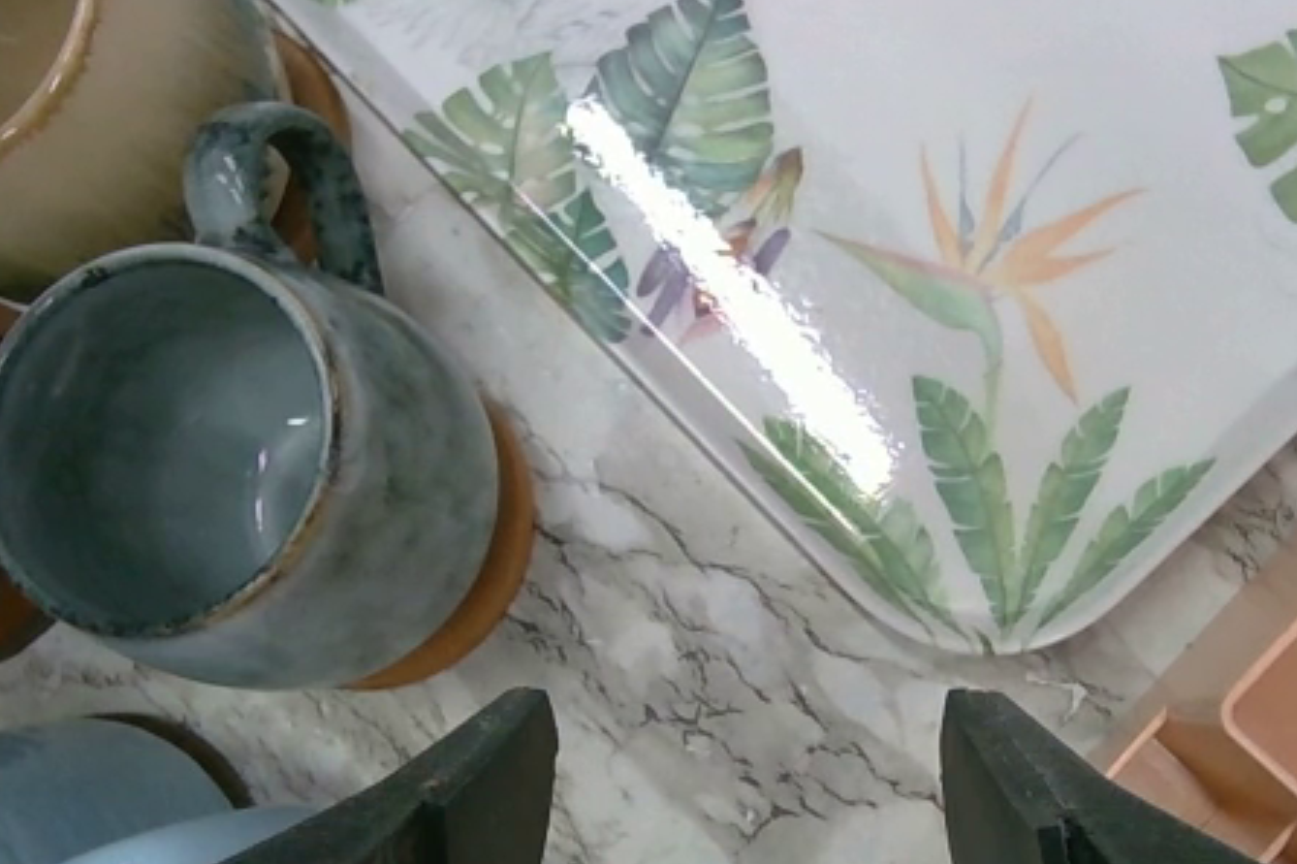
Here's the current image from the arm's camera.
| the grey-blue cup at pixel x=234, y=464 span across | 0.102m |
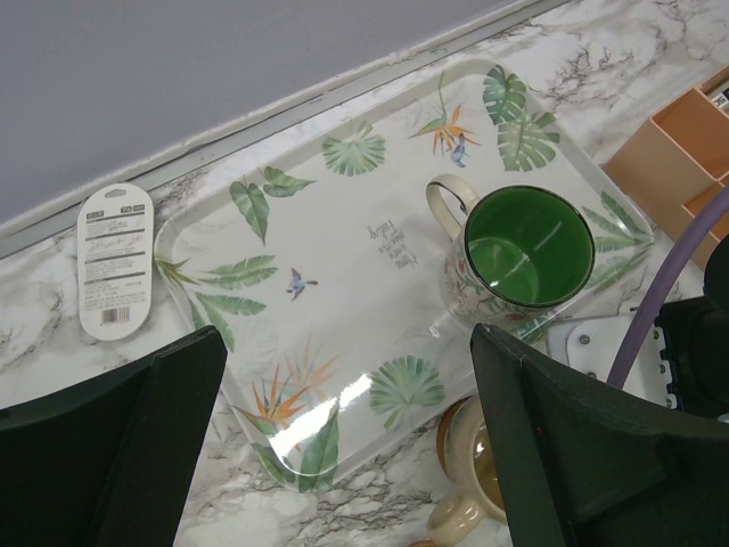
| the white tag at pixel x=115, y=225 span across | 0.076m |
